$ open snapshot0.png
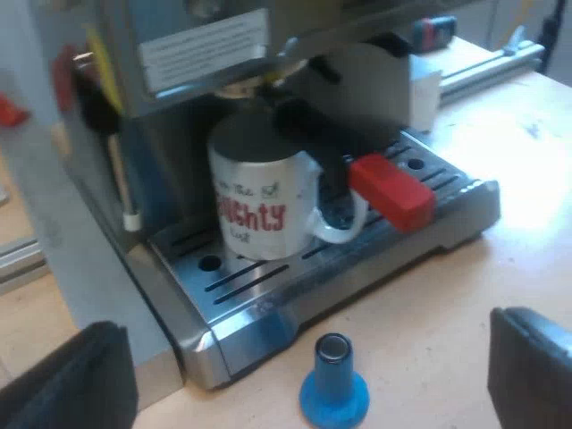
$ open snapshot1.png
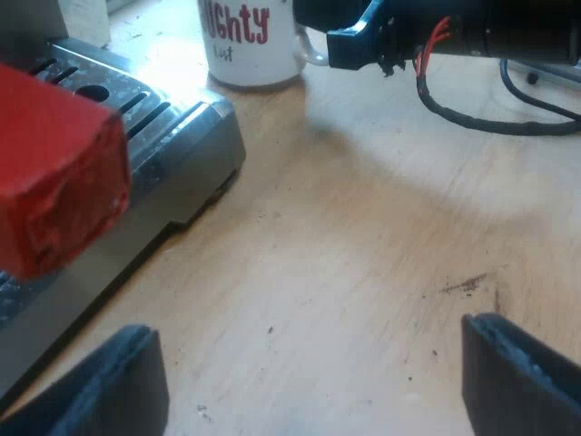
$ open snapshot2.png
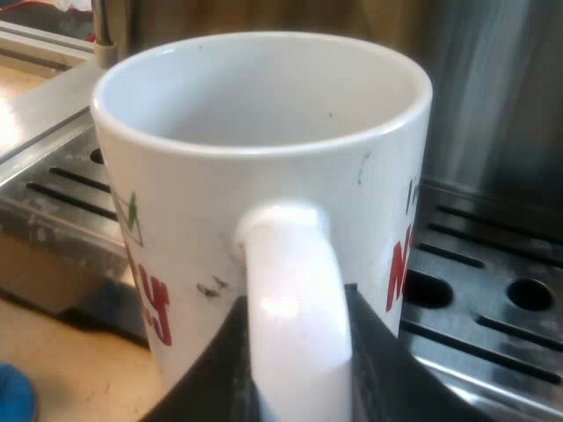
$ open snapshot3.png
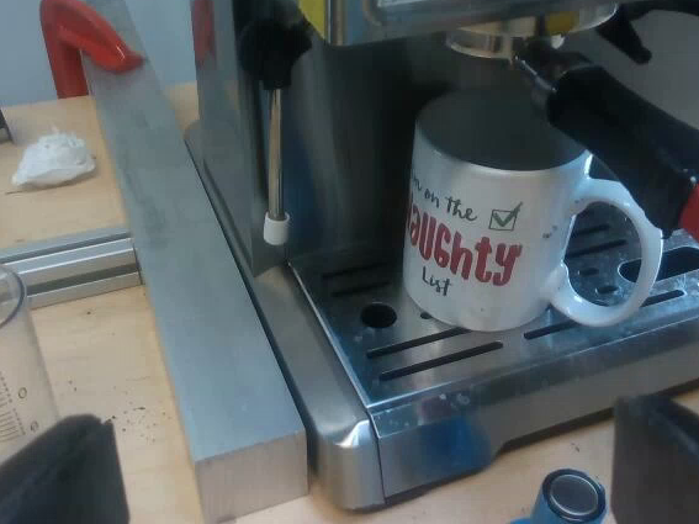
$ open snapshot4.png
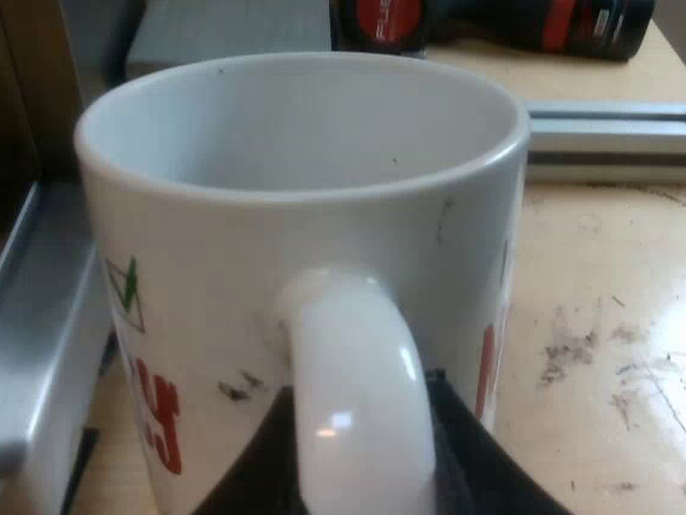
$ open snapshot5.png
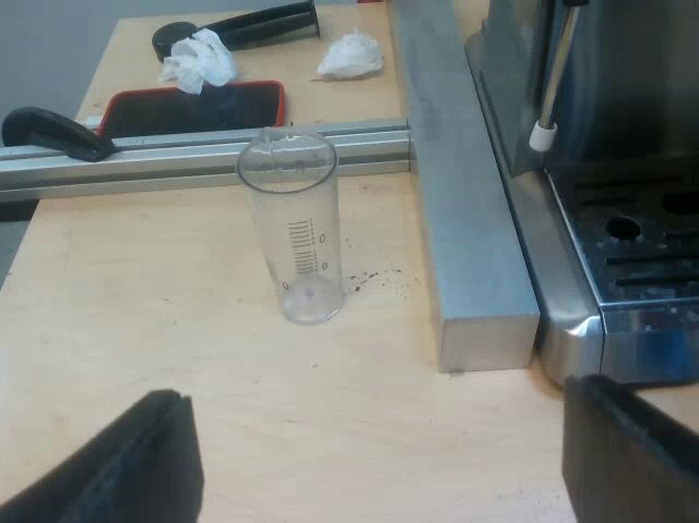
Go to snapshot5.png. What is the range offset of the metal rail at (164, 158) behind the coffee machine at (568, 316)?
How much farther the metal rail at (164, 158) is than the coffee machine at (568, 316) from the camera: 5.8 inches.
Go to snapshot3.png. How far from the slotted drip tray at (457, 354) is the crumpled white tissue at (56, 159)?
In the real scene, the crumpled white tissue at (56, 159) and the slotted drip tray at (457, 354) are separated by 13.7 inches, point to point.
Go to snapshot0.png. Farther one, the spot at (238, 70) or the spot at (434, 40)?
Of the spot at (238, 70) and the spot at (434, 40), the more distant from the viewpoint is the spot at (434, 40).
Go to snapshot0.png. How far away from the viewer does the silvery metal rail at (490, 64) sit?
The camera sees the silvery metal rail at (490, 64) at a depth of 28.7 inches.
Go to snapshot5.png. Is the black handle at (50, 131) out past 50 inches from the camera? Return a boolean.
false
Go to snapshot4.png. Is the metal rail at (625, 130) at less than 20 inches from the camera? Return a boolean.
true
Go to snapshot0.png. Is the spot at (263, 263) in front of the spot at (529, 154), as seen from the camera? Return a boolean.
true
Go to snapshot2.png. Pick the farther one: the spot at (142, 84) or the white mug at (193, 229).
Checking the spot at (142, 84) against the white mug at (193, 229), the farther from the camera turns out to be the spot at (142, 84).
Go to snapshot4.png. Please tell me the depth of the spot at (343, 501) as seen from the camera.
The distance from the camera to the spot at (343, 501) comes out to 3.2 inches.
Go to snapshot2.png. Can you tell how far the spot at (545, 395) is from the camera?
Measured from the camera, the spot at (545, 395) is 7.3 inches away.
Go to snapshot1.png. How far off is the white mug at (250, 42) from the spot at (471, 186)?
Between the spot at (471, 186) and the white mug at (250, 42), the distance is 7.3 inches.
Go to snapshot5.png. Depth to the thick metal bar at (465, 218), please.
As far as I can tell, the thick metal bar at (465, 218) is 15.3 inches from the camera.
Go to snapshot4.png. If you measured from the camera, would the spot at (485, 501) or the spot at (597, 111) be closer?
In the depth comparison of the spot at (485, 501) and the spot at (597, 111), the closer one is the spot at (485, 501).
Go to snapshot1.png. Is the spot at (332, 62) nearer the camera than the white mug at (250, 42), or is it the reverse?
Comparing how far the spot at (332, 62) and the white mug at (250, 42) are from the camera, the nearer is the spot at (332, 62).
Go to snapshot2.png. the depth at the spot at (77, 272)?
The spot at (77, 272) has a depth from the camera of 9.4 inches.
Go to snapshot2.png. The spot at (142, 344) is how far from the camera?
The scene depth at the spot at (142, 344) is 10.6 inches.
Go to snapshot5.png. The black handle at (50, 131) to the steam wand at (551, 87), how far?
The real-world distance between the black handle at (50, 131) and the steam wand at (551, 87) is approximately 13.8 inches.
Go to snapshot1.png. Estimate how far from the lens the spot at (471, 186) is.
From the lens, the spot at (471, 186) is about 14.7 inches away.
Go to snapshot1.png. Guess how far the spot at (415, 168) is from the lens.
The z-distance from the camera to the spot at (415, 168) is 15.0 inches.
